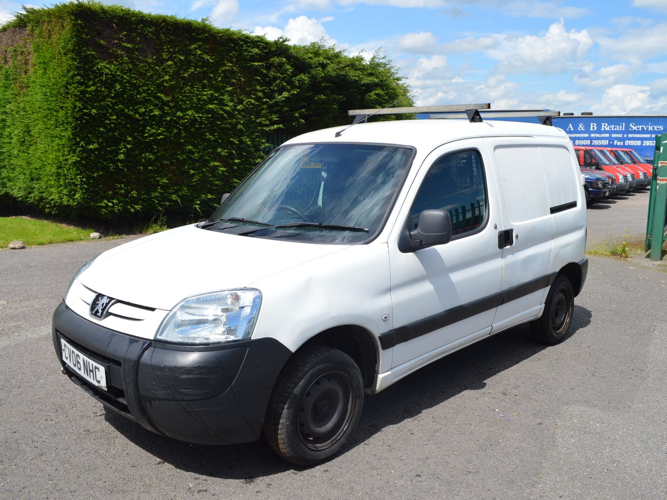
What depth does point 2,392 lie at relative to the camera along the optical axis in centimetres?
438

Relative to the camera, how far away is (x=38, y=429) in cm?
381

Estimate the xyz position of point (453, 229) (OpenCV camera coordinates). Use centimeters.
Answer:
(84, -14, 410)

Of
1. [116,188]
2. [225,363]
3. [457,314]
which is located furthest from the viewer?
[116,188]

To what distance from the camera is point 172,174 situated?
40.3ft

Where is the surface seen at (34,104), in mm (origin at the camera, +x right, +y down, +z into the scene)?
(-5984, -2907, 11858)

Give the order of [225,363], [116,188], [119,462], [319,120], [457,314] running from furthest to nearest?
[319,120]
[116,188]
[457,314]
[119,462]
[225,363]

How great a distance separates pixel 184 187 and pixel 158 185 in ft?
1.95

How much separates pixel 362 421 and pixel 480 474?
92 cm

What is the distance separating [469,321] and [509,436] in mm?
857

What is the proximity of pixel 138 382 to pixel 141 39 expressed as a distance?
10.3m

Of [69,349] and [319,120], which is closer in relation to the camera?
[69,349]

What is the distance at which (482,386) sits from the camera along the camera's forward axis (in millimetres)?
4587

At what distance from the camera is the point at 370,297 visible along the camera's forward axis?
3.47m

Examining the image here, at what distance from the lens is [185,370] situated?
287 cm

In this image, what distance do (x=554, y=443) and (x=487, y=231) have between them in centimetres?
153

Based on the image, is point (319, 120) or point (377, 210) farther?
point (319, 120)

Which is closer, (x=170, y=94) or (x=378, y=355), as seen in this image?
(x=378, y=355)

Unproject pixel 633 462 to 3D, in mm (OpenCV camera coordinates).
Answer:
(1788, 1263, 3469)

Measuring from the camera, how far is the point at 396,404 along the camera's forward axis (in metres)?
4.24

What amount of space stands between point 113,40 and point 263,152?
4223mm

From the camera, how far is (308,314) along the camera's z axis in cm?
315

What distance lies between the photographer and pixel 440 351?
410cm
